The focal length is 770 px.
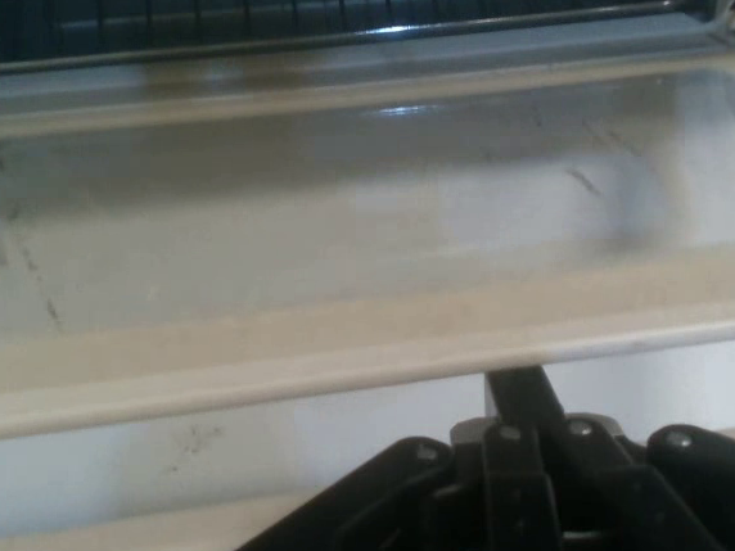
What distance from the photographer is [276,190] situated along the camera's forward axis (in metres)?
0.393

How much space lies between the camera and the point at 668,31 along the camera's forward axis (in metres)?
0.410

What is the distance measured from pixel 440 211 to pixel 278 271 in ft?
0.286

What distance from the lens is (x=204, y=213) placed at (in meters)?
0.387

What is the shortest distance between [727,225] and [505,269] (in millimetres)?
116

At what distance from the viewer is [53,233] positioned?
14.99 inches

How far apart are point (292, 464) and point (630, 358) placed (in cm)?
16.4

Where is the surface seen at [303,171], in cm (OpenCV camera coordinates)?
(-3.3, -5.3, 39.8)

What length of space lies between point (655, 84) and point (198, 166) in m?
0.249

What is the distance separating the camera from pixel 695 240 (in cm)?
39.0

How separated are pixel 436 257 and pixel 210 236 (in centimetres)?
11.1

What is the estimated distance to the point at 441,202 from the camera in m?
0.394

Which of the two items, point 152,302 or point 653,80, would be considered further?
point 653,80

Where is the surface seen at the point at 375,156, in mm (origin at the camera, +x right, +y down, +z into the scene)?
(4, -62, 403)

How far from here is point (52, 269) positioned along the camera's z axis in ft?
1.226

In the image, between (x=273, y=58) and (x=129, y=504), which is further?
(x=273, y=58)

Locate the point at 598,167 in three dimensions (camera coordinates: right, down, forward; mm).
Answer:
(120, -56, 405)

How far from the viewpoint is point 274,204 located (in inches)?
15.36

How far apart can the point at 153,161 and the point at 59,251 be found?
6.4 centimetres

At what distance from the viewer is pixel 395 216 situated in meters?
0.390
